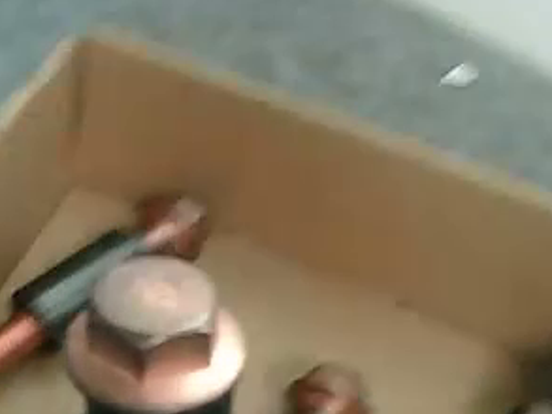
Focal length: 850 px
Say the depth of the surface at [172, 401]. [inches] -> about 3.4 in
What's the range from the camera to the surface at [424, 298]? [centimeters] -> about 23.2 cm
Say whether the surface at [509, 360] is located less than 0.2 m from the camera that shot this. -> no
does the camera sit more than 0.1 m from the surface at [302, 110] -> yes
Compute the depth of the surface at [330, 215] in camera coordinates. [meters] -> about 0.223 m
